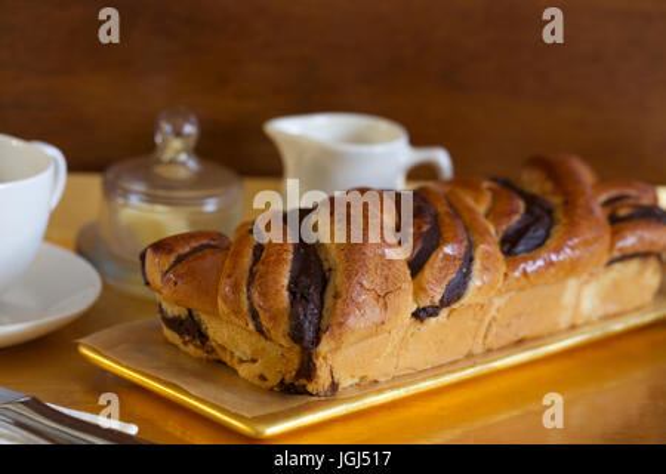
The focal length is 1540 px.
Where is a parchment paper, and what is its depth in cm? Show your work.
Pixel: (185, 371)
Edge pixels: (91, 335), (310, 400)
Apparent size = √((310 − 91)² + (400 − 335)²) = 228 px
True size ≈ 11.5 cm
Distance = focal length × true size / apparent size = 1540 × 11.5 / 228 = 77.7 cm
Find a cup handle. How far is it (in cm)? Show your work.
Pixel: (58, 171)
Edge pixels: (49, 144), (56, 205)
Apparent size = √((56 − 49)² + (205 − 144)²) = 61 px
True size ≈ 3.3 cm
Distance = focal length × true size / apparent size = 1540 × 3.3 / 61 = 83.3 cm
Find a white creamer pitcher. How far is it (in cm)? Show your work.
Pixel: (350, 151)
Edge pixels: (267, 134), (450, 163)
Apparent size = √((450 − 267)² + (163 − 134)²) = 185 px
True size ≈ 11.6 cm
Distance = focal length × true size / apparent size = 1540 × 11.6 / 185 = 96.6 cm
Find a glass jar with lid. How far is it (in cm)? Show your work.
Pixel: (159, 200)
Edge pixels: (93, 264), (204, 160)
Apparent size = √((204 − 93)² + (264 − 160)²) = 152 px
True size ≈ 9.0 cm
Distance = focal length × true size / apparent size = 1540 × 9.0 / 152 = 91.2 cm
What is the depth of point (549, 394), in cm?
79.7
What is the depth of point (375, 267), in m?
0.76
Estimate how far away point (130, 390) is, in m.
0.77
